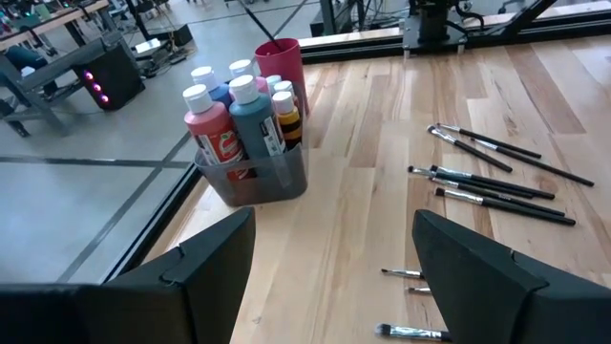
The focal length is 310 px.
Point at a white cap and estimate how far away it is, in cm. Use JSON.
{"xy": [196, 96], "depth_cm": 33.8}
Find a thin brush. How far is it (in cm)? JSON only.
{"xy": [387, 330], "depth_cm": 27.2}
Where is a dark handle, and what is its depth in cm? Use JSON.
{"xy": [463, 146], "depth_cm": 42.2}
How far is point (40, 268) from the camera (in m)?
1.640
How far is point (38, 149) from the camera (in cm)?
279.4
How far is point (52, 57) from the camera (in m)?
2.949
